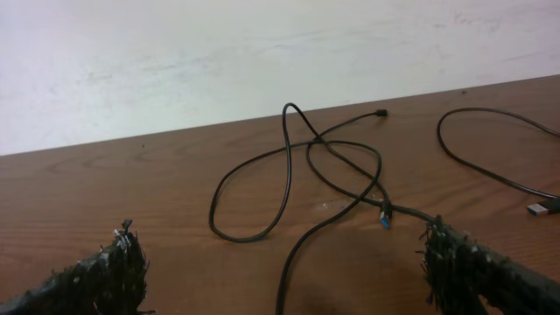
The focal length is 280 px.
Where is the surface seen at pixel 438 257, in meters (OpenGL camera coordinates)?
(0.048, -0.030, -0.083)

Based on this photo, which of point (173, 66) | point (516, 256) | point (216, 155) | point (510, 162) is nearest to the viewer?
point (516, 256)

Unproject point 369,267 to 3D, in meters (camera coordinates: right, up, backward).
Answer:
(0.090, -0.108, -0.276)

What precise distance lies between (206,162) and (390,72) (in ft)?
1.31

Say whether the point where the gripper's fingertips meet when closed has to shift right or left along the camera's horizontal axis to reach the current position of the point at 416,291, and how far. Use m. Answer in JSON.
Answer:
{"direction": "right", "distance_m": 0.123}

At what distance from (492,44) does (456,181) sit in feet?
1.16

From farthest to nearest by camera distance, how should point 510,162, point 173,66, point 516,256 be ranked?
point 173,66 → point 510,162 → point 516,256

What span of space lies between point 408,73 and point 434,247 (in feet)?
1.83

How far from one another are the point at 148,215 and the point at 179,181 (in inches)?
3.12

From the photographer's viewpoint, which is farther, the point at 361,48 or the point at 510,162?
the point at 361,48

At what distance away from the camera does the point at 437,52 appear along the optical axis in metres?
0.55

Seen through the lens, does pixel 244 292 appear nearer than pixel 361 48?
Yes

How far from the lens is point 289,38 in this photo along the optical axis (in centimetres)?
53.7

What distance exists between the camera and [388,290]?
254mm

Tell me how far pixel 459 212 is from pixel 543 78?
47.1cm

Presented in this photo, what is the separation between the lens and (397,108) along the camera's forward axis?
1.832 feet

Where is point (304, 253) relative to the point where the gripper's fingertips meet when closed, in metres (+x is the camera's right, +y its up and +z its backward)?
(0.029, -0.068, -0.207)

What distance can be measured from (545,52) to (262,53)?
0.54m

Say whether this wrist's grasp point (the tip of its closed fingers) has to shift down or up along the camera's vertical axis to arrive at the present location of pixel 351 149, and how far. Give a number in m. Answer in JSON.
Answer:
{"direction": "up", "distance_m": 0.047}

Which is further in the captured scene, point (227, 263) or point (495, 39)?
point (495, 39)

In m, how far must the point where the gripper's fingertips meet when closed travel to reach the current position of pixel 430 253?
0.05

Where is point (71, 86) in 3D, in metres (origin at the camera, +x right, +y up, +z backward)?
(-0.440, 0.150, -0.600)

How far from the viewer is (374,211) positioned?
0.34 m

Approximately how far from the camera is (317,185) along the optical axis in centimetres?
39.4

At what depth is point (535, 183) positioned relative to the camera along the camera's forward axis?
33.5cm

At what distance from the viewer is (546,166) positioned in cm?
35.5

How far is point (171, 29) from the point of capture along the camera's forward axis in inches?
21.06
